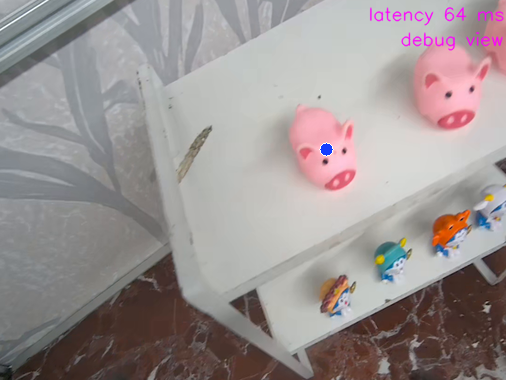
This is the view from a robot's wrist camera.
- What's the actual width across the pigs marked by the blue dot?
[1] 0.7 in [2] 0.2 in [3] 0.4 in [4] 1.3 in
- 4
